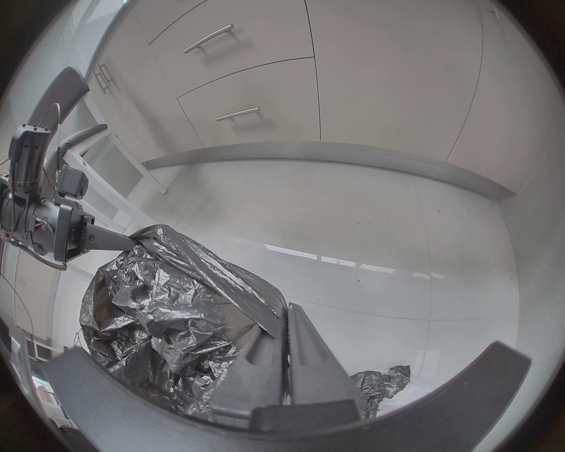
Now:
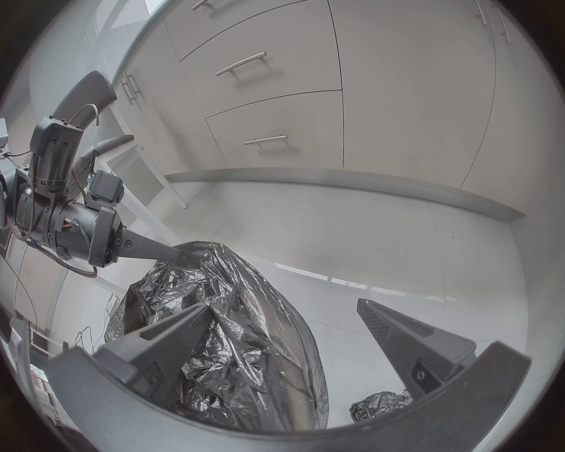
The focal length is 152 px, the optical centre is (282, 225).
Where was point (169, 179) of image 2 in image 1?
[147, 166]
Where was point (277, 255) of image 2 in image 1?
[255, 233]
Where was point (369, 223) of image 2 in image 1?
[350, 196]
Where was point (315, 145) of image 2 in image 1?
[290, 116]
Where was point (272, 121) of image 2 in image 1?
[243, 94]
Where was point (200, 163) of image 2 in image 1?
[176, 145]
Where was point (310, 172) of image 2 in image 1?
[288, 147]
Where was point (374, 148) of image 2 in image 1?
[352, 117]
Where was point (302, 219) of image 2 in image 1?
[280, 195]
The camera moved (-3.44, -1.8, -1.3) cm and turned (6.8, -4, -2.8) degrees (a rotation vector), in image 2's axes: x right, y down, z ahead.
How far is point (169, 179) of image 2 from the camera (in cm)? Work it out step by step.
In image 1: (147, 166)
Lens distortion: too large to triangulate
Depth ≈ 100.8 cm
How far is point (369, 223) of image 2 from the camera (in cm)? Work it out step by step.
In image 1: (350, 196)
Lens distortion: too large to triangulate
Depth ≈ 42.2 cm
